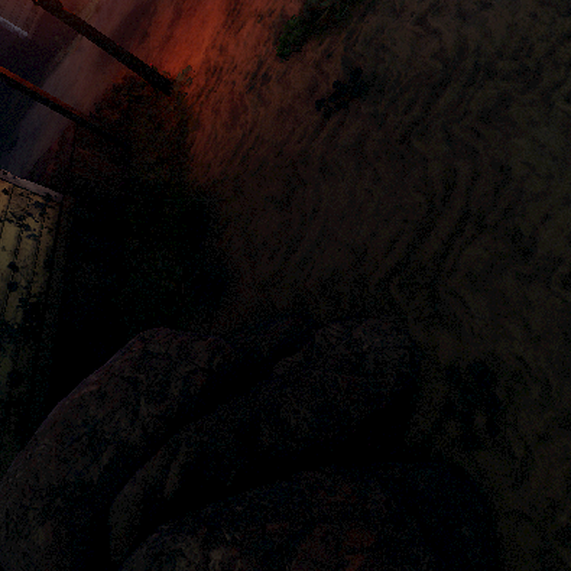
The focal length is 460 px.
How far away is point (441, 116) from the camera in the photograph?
12.5ft

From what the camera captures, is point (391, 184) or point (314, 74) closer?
point (391, 184)

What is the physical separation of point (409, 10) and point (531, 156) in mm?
2431

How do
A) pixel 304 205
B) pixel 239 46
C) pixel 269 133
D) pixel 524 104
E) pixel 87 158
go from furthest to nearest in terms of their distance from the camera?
pixel 87 158, pixel 239 46, pixel 269 133, pixel 304 205, pixel 524 104

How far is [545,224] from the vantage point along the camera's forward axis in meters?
2.96

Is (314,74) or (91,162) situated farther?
(91,162)

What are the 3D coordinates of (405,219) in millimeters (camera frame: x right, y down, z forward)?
(1018, -579, 3777)

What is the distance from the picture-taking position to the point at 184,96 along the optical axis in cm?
755

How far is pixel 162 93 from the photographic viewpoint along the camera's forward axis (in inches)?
326

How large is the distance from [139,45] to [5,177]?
5764 millimetres

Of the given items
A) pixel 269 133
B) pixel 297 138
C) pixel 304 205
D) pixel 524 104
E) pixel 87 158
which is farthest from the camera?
pixel 87 158

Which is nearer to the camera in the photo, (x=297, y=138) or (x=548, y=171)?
(x=548, y=171)

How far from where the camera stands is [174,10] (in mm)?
9444

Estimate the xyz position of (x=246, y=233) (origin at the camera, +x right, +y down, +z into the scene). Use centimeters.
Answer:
(-42, -62, 524)

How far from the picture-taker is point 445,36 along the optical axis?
4026mm

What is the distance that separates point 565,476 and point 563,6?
343cm

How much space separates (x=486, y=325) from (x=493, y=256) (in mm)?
501

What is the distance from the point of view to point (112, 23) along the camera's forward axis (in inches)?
490

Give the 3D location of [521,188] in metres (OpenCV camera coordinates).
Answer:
(1.71, -0.71, 3.17)

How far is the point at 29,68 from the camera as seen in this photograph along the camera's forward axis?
16337 millimetres

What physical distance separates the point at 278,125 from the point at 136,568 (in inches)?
180

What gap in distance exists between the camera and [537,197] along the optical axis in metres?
3.05

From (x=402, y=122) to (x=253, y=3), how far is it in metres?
4.51
